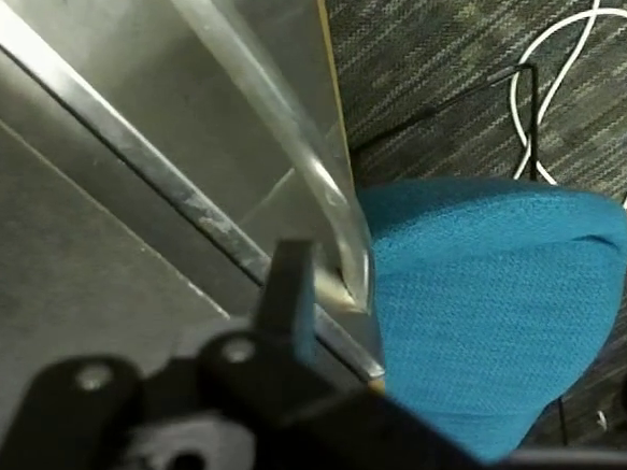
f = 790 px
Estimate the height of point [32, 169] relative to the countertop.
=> Roughly 0.0 centimetres
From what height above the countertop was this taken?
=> Roughly 27.1 centimetres
